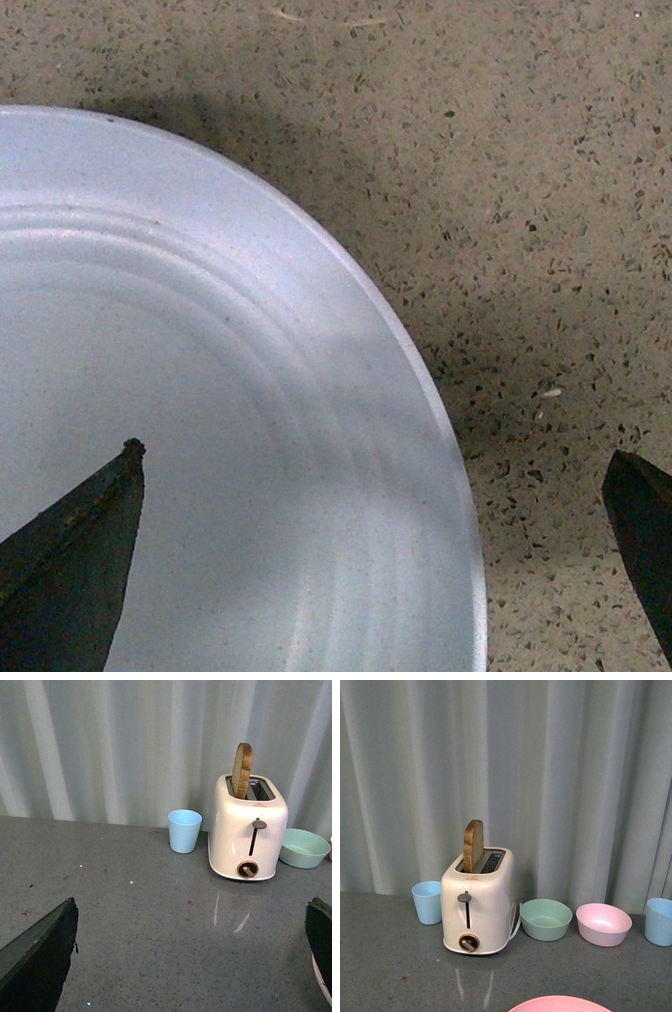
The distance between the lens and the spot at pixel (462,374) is 5.7 inches.
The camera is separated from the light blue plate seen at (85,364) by 5.5 inches.
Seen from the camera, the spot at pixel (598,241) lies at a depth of 6.1 inches.
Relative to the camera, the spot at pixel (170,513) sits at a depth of 5.2 inches.
